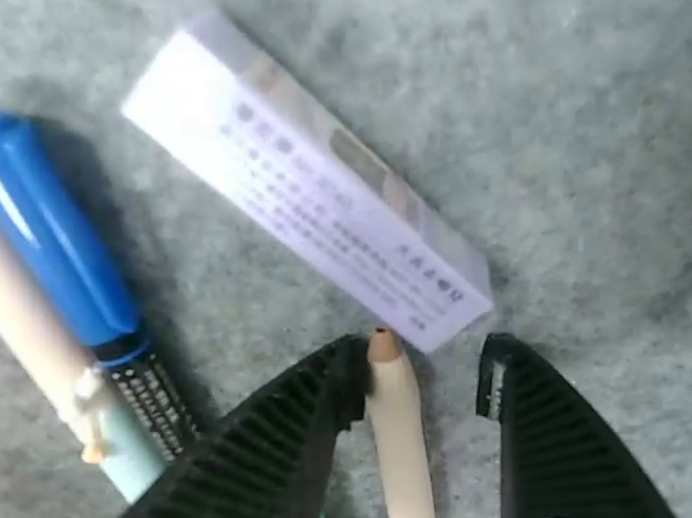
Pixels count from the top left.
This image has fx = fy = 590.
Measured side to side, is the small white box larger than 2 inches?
Nope.
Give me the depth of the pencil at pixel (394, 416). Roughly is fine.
5 inches.
